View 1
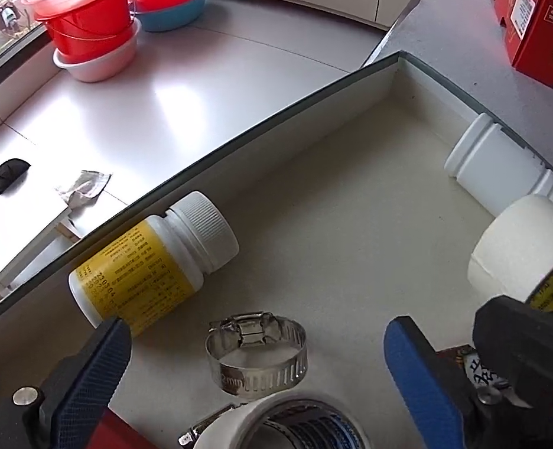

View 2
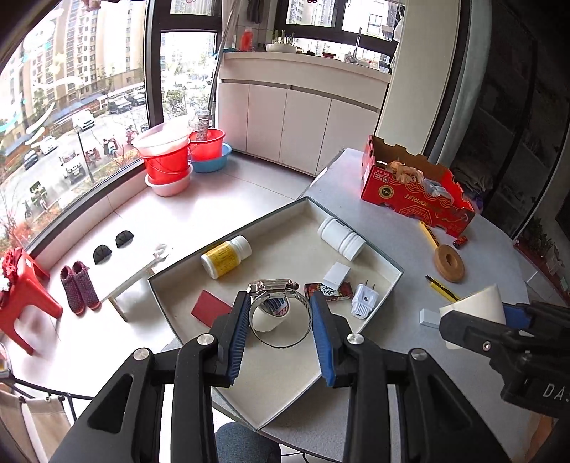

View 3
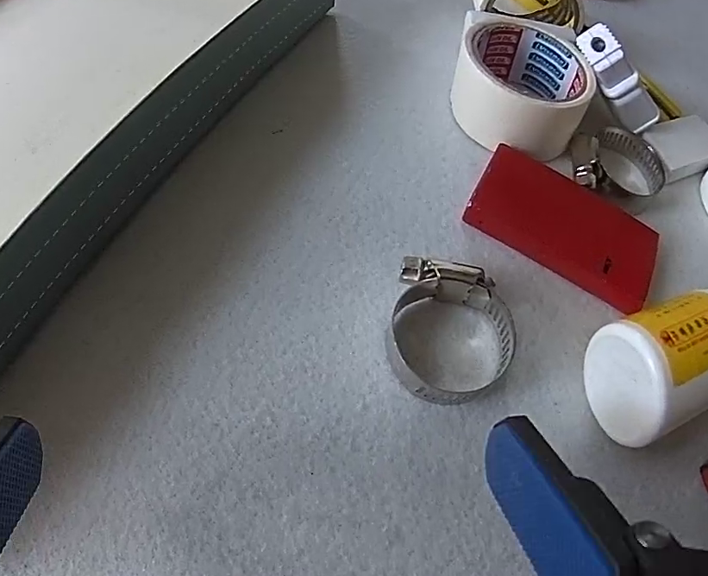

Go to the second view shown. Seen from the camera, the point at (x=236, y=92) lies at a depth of 125 cm.
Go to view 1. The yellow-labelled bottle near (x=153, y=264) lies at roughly 12 cm from the camera.
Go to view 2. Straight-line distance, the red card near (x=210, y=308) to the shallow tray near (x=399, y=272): 27 cm.
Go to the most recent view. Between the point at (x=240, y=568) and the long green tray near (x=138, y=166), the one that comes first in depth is the point at (x=240, y=568).
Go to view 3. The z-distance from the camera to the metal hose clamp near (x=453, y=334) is 15 cm.
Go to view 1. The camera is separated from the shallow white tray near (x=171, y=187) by 14 cm.
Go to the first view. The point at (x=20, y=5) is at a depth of 89 cm.
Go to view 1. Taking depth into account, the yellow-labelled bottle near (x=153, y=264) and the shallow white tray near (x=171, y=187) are 3 cm apart.
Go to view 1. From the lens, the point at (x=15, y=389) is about 12 cm away.
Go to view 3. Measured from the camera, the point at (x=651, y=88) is 21 cm away.
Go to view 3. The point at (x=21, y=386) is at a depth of 13 cm.
